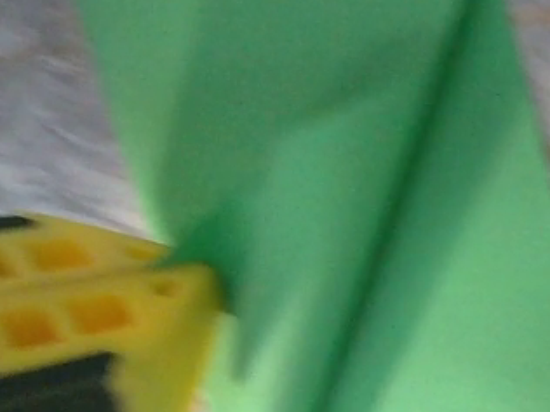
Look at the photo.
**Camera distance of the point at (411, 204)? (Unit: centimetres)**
11.0 cm

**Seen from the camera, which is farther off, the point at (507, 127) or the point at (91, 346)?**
the point at (91, 346)

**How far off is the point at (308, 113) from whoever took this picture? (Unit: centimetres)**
12.4 cm

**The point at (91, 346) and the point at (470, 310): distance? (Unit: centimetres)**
6.3 cm

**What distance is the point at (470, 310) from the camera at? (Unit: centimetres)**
10.6 cm

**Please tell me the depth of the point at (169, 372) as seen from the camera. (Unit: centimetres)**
12.6 cm

